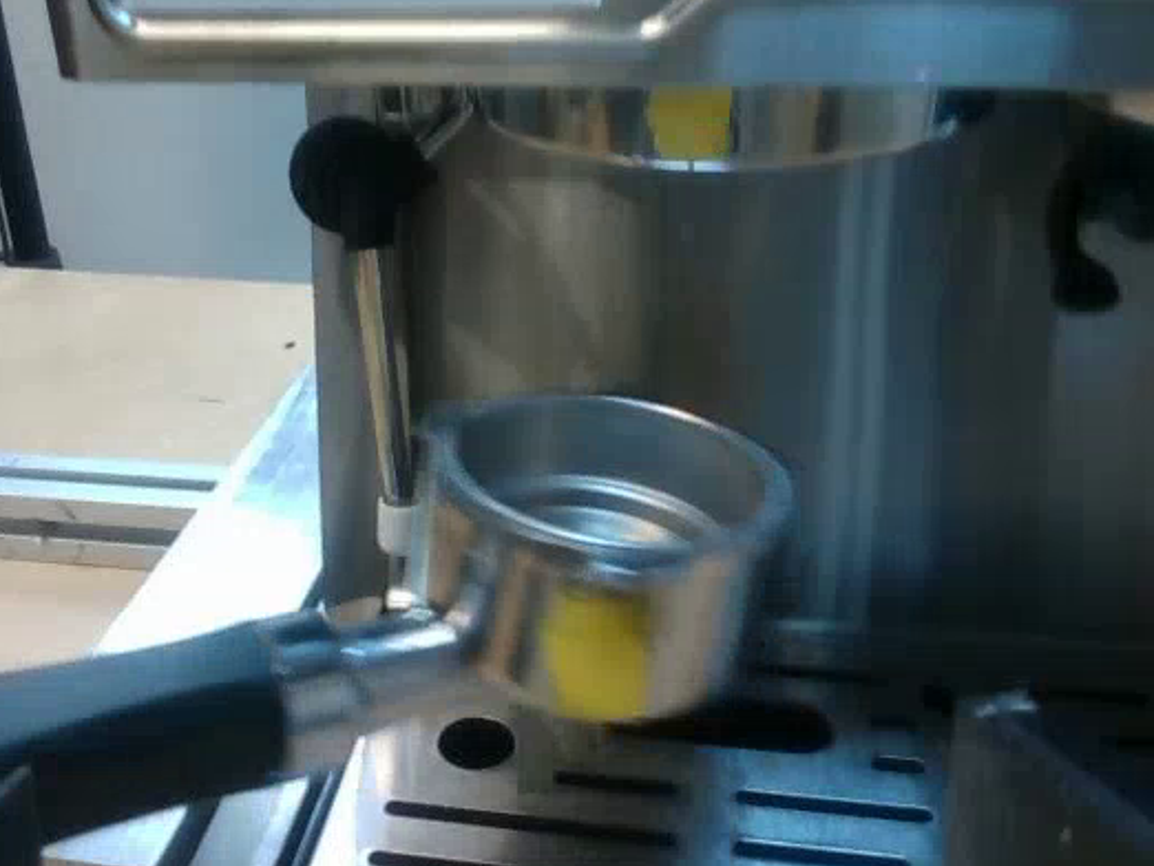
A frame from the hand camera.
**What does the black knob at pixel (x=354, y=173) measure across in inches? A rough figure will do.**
1

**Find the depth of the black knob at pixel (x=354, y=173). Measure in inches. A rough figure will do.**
12

